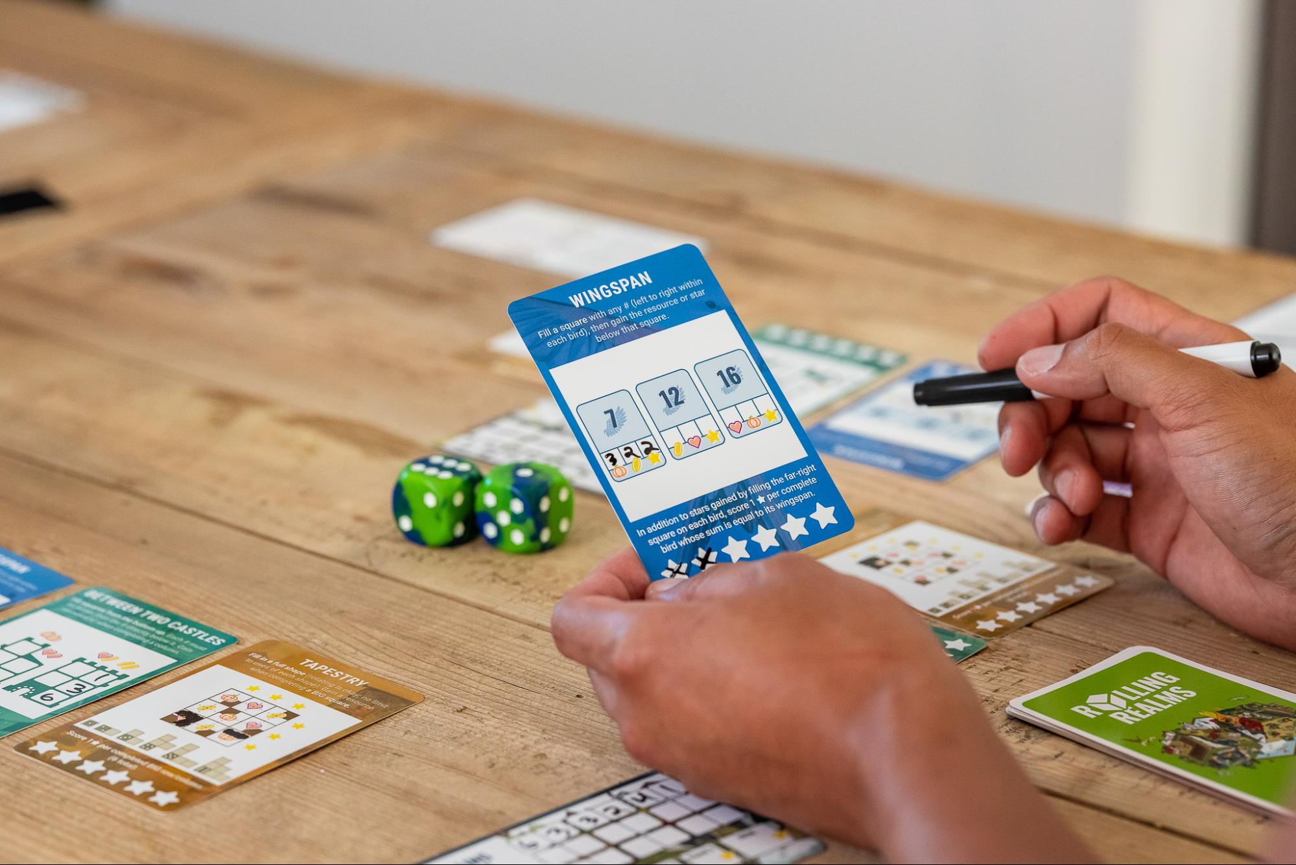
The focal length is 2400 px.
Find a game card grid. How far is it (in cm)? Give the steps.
Position in the image: (220, 726)
Opposite edges: (14, 749), (419, 695)
Apparent size = sqrt((419 - 14)**2 + (749 - 695)**2) = 409 px
Physical size ~ 11.2 cm
Depth = focal length * physical size / apparent size = 2400 * 11.2 / 409 = 65.7 cm
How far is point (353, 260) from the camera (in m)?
1.009
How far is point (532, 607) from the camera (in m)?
0.717
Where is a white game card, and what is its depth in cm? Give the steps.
Position in the image: (556, 237)
Opposite edges: (432, 232), (704, 245)
Apparent size = sqrt((704 - 432)**2 + (245 - 232)**2) = 272 px
Physical size ~ 11.6 cm
Depth = focal length * physical size / apparent size = 2400 * 11.6 / 272 = 102.4 cm
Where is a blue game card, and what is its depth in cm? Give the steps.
Position in the image: (679, 416)
Opposite edges: (578, 279), (780, 551)
Apparent size = sqrt((780 - 578)**2 + (551 - 279)**2) = 339 px
Physical size ~ 9.3 cm
Depth = focal length * physical size / apparent size = 2400 * 9.3 / 339 = 65.8 cm
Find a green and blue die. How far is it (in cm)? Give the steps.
Position in the image: (525, 507)
Opposite edges: (477, 508), (574, 506)
Apparent size = sqrt((574 - 477)**2 + (508 - 506)**2) = 97 px
Physical size ~ 3.0 cm
Depth = focal length * physical size / apparent size = 2400 * 3.0 / 97 = 74.2 cm
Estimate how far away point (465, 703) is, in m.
0.666
